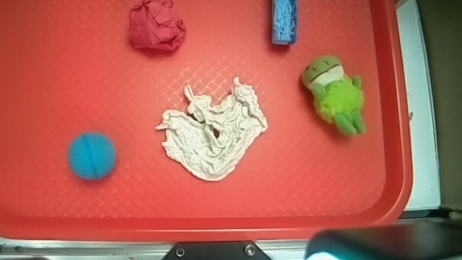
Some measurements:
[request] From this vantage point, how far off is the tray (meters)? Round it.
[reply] ~0.30 m
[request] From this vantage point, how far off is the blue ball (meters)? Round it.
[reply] ~0.27 m
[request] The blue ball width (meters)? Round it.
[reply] ~0.04 m
